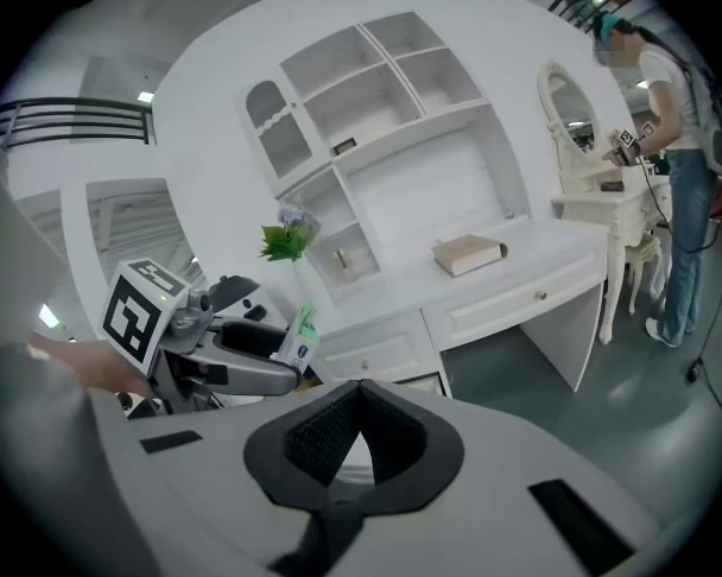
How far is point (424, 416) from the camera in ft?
0.210

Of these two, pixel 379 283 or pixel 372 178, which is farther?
pixel 372 178

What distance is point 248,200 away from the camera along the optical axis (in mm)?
952

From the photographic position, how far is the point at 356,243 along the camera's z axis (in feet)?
3.029

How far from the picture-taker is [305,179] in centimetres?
65.3

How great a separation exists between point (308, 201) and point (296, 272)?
0.530 meters

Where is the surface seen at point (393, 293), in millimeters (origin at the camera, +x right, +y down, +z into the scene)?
(95, 16, 515)

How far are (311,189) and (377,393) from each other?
870mm

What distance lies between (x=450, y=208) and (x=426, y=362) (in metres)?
0.755

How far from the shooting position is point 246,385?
0.124 metres

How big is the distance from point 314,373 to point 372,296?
40.0 centimetres

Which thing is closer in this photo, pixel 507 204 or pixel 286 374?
pixel 286 374

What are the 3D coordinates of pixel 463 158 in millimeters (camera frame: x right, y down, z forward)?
(507, -652, 701)

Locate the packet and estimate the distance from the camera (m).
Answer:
[303,333], 0.161 m

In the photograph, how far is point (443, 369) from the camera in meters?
0.470

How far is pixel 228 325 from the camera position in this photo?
0.185m

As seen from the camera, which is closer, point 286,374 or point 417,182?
point 286,374

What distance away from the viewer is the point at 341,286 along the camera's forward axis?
2.806 ft
